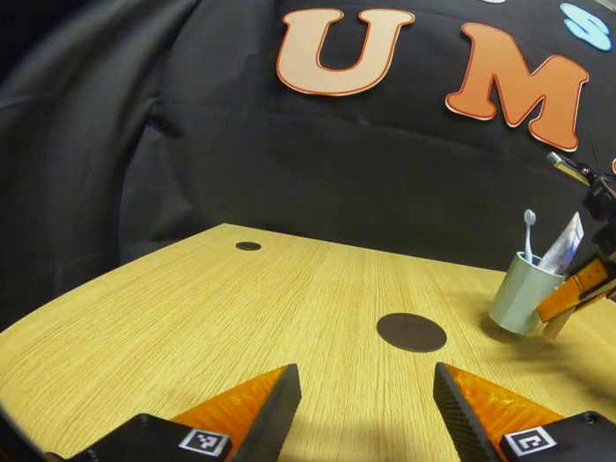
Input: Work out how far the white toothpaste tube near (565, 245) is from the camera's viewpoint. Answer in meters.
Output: 0.249 m.
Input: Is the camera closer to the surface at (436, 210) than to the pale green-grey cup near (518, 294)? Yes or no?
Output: No.
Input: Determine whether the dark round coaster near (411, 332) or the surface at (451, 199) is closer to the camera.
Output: The dark round coaster near (411, 332).
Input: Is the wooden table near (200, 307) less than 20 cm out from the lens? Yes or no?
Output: No.
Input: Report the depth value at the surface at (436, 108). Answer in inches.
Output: 21.0 in.
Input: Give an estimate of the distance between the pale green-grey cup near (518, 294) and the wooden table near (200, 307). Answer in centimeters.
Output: 41.2 cm.
